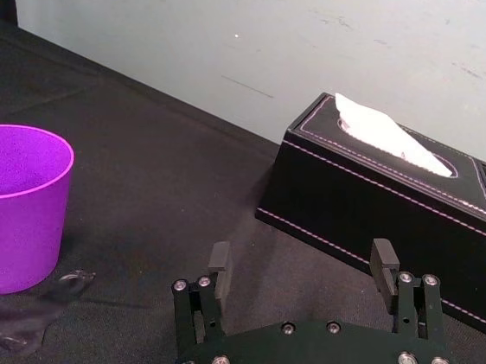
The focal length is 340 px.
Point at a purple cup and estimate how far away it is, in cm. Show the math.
Position in the image: (37, 158)
Edge pixels: (37, 129), (37, 283)
Apparent size = 283 − 129 = 154 px
Actual size ≈ 9.2 cm
Depth = focal length × actual size / apparent size = 340 × 9.2 / 154 = 20.3 cm
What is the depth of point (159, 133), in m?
0.380
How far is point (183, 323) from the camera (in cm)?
14.1
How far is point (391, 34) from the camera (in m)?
0.573
